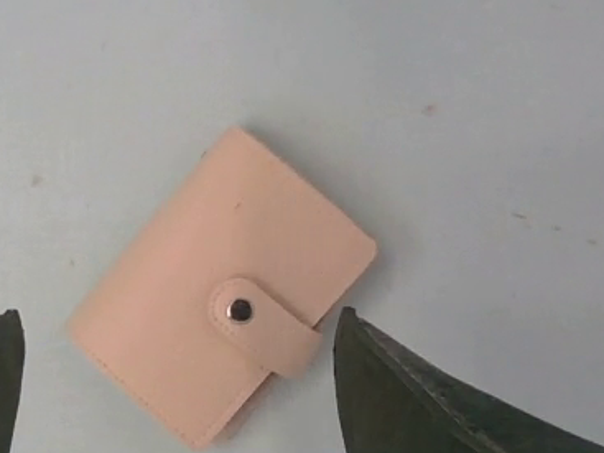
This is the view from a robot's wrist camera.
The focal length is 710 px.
Query: How far would I have to move to get from the spot at column 7, row 96 to the shut card holder near column 203, row 264 in a straight line?
(A) 0.06 metres
(B) 0.04 metres
(C) 0.11 metres
Result: C
Query: How far away does the spot at column 203, row 68 sit from the point where this was shot?
(A) 0.55 metres
(B) 0.29 metres
Result: B
Query: i need the depth for the shut card holder near column 203, row 264
(A) 0.26 metres
(B) 0.15 metres
Result: A
Query: Between the spot at column 292, row 124 and the spot at column 487, row 154, what's the distance?
(A) 0.32 metres
(B) 0.16 metres
(C) 0.04 metres
(D) 0.08 metres
Result: D
Query: Say whether the spot at column 183, row 354 is located less than 0.1 metres from the camera that shot this.
(A) No
(B) Yes
Result: A
Query: depth of the spot at column 7, row 96
(A) 0.45 metres
(B) 0.27 metres
(C) 0.17 metres
Result: B
